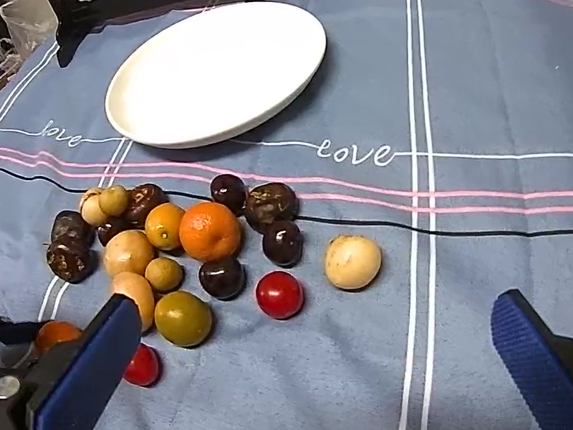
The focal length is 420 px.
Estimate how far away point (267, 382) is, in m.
0.247
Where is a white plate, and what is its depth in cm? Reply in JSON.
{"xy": [222, 69], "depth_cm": 47.2}
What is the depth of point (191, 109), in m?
0.435
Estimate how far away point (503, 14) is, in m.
0.444
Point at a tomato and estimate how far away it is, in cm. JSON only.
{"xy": [143, 372], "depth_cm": 24.7}
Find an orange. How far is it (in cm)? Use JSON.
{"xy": [207, 226], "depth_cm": 29.4}
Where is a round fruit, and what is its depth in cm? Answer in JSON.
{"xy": [185, 320], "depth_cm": 25.9}
